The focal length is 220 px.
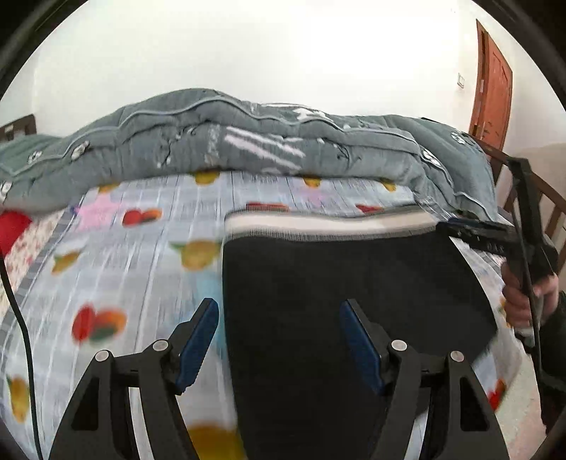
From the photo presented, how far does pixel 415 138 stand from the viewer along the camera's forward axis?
0.615 metres

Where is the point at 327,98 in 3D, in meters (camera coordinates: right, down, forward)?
(0.177, -0.550, 0.665)

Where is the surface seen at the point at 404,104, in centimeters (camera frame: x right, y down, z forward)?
(57.4, -64.9, 72.4)

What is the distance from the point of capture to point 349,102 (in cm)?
68.7

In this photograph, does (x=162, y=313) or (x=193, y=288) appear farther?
(x=193, y=288)

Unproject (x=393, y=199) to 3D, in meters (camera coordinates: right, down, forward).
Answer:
(0.312, -0.128, 0.530)

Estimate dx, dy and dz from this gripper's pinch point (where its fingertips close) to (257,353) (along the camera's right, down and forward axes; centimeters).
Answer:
(-1.7, 4.7, 2.1)

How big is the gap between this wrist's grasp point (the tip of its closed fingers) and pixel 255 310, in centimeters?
5.7

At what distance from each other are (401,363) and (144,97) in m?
0.884

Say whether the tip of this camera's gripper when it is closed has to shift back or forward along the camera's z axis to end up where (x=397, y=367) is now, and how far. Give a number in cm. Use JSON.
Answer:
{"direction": "back", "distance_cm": 6.9}

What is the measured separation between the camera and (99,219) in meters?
0.318

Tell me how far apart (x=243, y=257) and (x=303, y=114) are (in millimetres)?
441

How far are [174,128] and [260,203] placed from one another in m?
0.293

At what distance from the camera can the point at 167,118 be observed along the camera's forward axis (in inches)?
16.01

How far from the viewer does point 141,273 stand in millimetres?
236

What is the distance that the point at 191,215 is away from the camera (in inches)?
14.39

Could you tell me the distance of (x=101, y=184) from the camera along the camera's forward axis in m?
0.379

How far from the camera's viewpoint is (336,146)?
0.474 metres

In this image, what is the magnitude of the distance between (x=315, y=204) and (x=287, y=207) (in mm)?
69

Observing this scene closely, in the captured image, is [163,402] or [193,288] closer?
[163,402]

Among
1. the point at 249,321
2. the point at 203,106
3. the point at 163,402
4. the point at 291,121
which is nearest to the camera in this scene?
the point at 163,402

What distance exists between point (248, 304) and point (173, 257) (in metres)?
0.147

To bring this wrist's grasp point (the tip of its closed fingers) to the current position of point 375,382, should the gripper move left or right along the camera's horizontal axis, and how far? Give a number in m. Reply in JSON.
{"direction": "right", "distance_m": 0.035}

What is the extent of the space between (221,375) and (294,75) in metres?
0.840

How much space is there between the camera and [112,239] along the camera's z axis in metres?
0.281

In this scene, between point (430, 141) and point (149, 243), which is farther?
point (430, 141)

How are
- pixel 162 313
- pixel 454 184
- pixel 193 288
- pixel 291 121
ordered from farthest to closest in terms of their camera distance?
pixel 454 184, pixel 291 121, pixel 193 288, pixel 162 313
